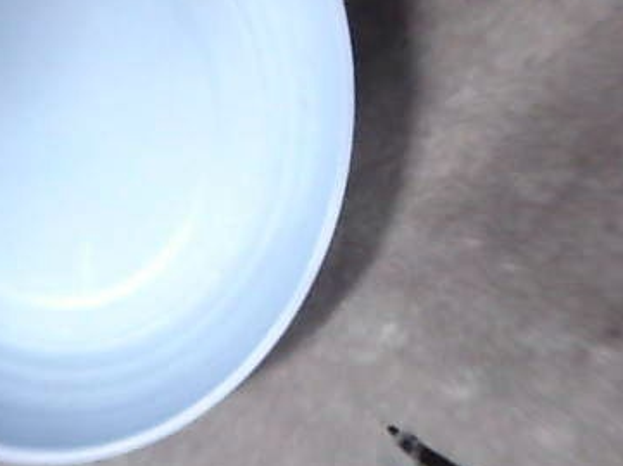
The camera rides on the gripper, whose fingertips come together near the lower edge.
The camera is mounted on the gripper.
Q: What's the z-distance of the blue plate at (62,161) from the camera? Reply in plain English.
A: It's about 0.247 m away.
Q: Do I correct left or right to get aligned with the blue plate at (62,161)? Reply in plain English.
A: Left, that's it.
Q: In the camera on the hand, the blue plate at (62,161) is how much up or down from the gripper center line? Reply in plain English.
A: 0.023 m up.
